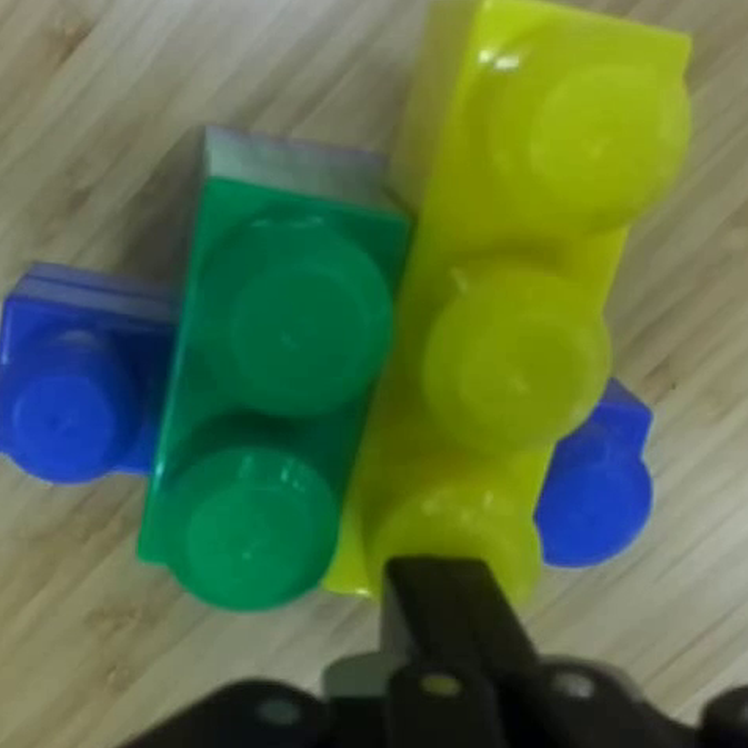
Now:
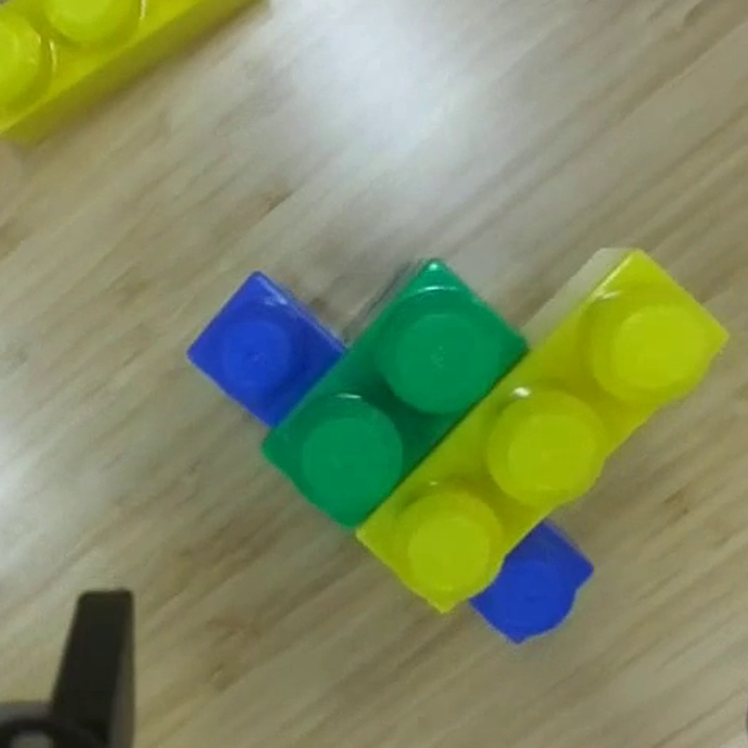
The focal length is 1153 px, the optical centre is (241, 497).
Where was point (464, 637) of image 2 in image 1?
hidden
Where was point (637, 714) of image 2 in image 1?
[636, 635]
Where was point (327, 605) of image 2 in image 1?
hidden
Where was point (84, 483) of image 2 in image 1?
out of view
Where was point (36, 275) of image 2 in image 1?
out of view
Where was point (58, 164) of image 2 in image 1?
out of view
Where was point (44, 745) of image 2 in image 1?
on the gripper
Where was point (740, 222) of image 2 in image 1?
out of view
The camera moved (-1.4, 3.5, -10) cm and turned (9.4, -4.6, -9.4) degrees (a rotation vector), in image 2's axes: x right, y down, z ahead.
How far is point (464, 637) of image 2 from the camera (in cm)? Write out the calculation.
In image 1: hidden, so can't triangulate
Depth: about 40.5 cm
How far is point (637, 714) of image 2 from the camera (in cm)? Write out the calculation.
In image 1: (636, 635)
Lens distortion: small
Without the rotation = (636, 635) rotated by (-9.4, 4.6, 9.4) degrees = (714, 916)
Parallax in y = 916 - 714 = 202 px
Pixels from centre = 916 - 497 = 419 px
Depth = (focal length * move down - pixels from centre * move ahead) / parallax = (1153 * 3.5 - 419 * (-10)) / 202 = (4035.5 - (-4190)) / 202 = 8225.5 / 202 = 40.7 cm
